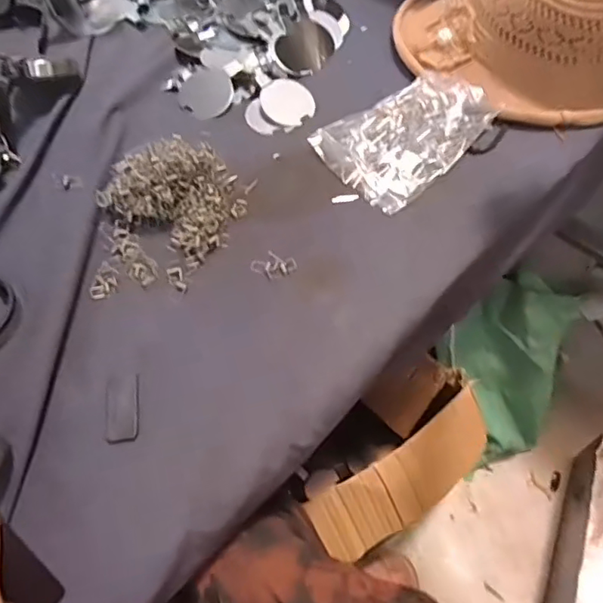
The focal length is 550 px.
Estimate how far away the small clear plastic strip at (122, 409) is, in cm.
39.5
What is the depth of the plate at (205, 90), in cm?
57.7
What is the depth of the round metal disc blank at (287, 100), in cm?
56.3
